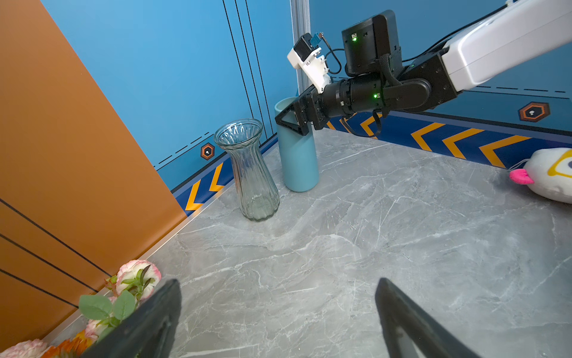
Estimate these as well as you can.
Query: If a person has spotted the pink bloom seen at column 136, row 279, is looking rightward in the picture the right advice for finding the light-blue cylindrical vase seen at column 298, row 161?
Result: Yes
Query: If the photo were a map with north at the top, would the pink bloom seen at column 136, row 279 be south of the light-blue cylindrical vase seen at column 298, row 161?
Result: Yes
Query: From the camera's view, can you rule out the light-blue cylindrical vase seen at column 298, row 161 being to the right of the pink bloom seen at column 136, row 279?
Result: No
